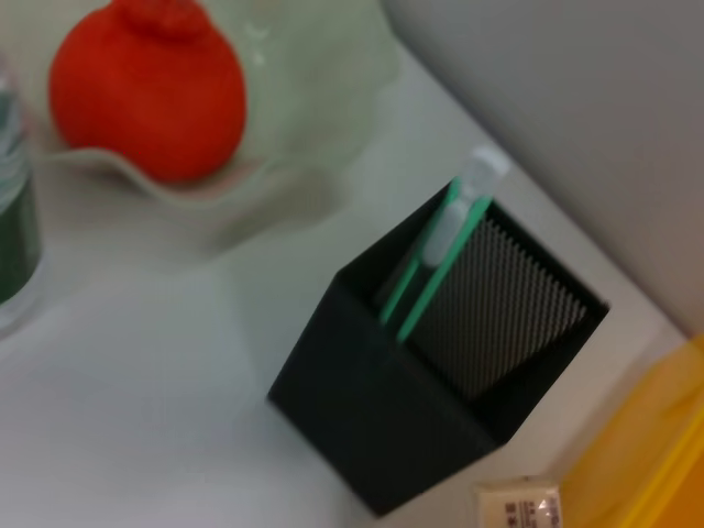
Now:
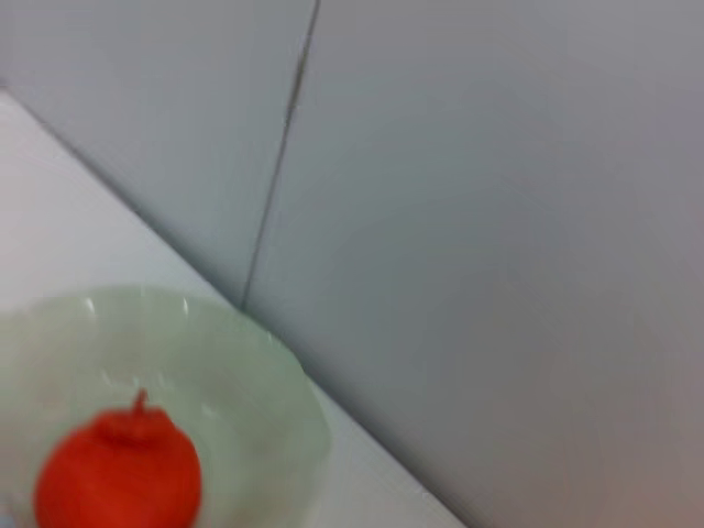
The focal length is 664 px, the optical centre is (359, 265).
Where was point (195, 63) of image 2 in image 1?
out of view
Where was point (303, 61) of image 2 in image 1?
out of view
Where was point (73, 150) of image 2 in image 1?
out of view
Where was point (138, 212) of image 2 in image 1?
out of view
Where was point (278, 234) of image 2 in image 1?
out of view
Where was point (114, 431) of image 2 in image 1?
[138, 15]
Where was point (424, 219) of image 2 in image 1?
out of view
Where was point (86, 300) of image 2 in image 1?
out of view
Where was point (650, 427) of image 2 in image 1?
out of view
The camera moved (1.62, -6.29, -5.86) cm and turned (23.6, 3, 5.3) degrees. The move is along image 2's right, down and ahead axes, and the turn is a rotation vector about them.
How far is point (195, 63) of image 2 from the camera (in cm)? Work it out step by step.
Match in image 1: out of view, so can't triangulate
Depth ≈ 53.4 cm
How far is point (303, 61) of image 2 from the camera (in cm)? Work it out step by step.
Match in image 1: out of view, so can't triangulate
Depth ≈ 46.8 cm
